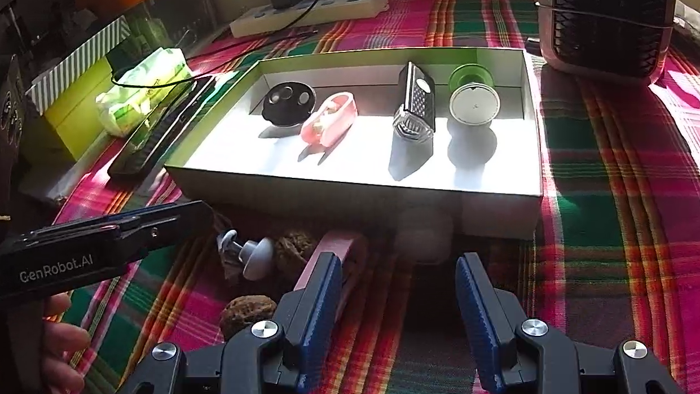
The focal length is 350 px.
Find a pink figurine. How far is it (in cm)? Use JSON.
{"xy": [336, 113], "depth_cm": 24.9}
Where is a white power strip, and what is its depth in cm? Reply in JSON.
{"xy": [368, 1], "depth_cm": 42.0}
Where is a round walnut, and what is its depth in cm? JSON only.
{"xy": [242, 312], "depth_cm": 13.8}
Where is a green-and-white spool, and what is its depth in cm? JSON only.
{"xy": [474, 103], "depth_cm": 22.5}
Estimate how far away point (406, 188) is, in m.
0.161
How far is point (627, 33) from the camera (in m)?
0.209
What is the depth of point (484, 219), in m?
0.165
